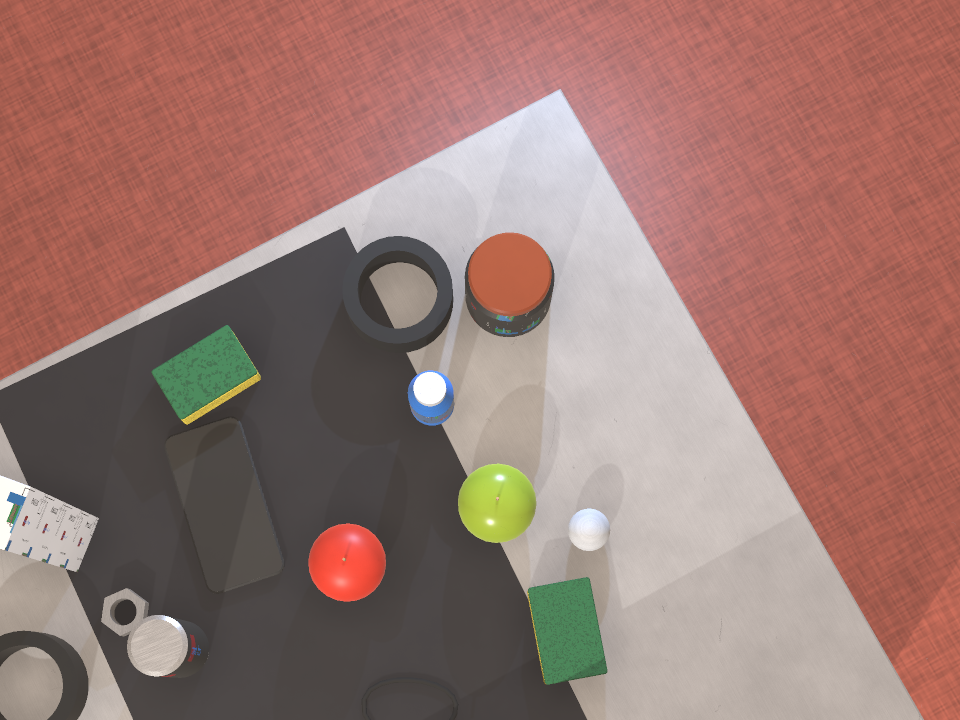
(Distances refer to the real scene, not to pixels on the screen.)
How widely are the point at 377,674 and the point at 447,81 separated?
3.836 feet

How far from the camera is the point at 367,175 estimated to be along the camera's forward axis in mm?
2597

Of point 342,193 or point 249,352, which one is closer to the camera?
point 249,352

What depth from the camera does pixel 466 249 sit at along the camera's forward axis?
1.765 m

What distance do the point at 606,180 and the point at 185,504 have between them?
0.518m

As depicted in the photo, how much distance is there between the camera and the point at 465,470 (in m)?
1.725

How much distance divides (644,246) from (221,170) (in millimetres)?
1003

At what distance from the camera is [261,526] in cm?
170.6

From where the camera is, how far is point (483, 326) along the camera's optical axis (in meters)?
1.731

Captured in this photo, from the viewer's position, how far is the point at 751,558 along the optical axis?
5.609 feet

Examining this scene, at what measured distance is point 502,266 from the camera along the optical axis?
1.658 meters

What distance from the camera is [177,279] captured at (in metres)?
2.568

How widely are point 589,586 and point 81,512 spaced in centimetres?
47.2

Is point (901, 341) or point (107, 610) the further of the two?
point (901, 341)

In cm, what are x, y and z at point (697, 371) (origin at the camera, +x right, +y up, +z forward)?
(21.1, -1.1, 174.3)

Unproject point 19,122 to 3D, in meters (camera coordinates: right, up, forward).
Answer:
(-0.669, 0.345, 2.611)

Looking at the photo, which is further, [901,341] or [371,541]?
[901,341]
